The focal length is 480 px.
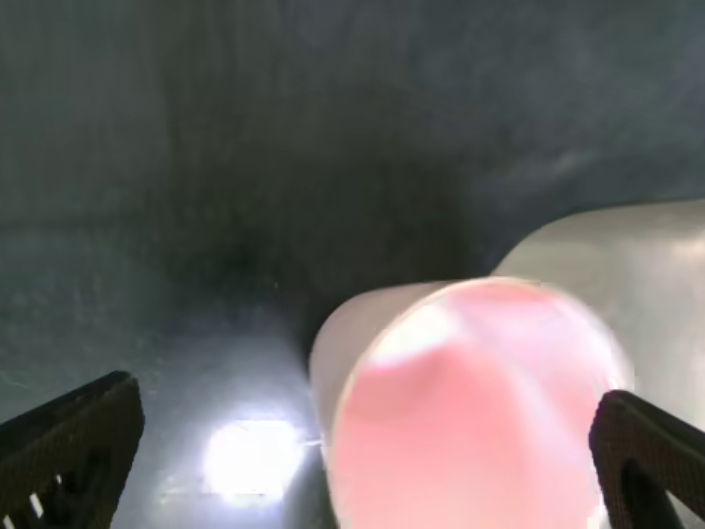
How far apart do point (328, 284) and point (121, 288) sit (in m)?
0.08

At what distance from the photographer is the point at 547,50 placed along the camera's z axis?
8.77 inches

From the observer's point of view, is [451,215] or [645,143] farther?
[645,143]

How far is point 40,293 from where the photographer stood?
0.16 m

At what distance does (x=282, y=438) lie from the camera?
7.24 inches

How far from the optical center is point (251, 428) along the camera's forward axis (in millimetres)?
180

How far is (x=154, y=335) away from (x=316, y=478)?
8.4 centimetres

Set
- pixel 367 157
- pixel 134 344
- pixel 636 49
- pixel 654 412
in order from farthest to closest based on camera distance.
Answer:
pixel 636 49
pixel 367 157
pixel 134 344
pixel 654 412

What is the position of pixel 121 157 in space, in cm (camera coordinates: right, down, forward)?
(-8.3, -3.8, 16.8)

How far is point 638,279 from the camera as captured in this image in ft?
0.77

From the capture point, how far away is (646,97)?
24.0cm

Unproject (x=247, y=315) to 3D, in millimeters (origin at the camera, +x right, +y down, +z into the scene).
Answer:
(-40, 19, 181)

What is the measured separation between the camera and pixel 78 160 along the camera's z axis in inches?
6.46

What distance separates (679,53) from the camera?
24.7 cm

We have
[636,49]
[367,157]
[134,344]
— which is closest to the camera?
[134,344]

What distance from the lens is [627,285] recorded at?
0.767 feet

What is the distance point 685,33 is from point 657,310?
14.4 centimetres

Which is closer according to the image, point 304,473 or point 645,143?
point 304,473

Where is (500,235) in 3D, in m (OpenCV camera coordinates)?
(0.066, -0.013, 0.214)

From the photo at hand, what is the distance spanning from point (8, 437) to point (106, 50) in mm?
142

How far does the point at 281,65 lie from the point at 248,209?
0.06 m

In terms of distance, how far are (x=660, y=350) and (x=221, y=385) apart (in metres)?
0.21

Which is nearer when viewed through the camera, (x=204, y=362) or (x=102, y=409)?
(x=102, y=409)
